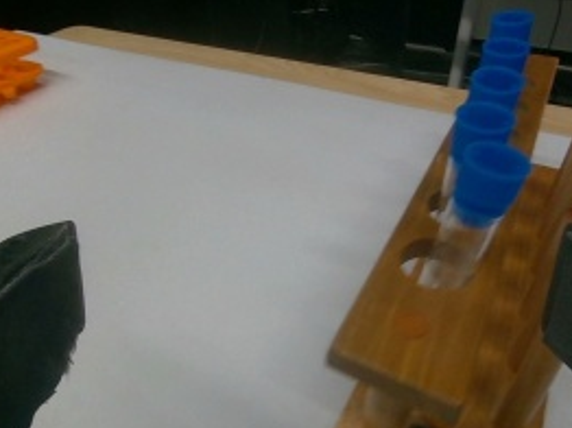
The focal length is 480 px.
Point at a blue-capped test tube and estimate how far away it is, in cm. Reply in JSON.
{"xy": [494, 164], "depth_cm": 12.3}
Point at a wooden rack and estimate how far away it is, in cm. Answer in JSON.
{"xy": [453, 363], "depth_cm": 11.9}
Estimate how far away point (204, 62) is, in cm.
56.9
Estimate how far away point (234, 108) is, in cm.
42.7
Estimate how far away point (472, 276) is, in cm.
14.1
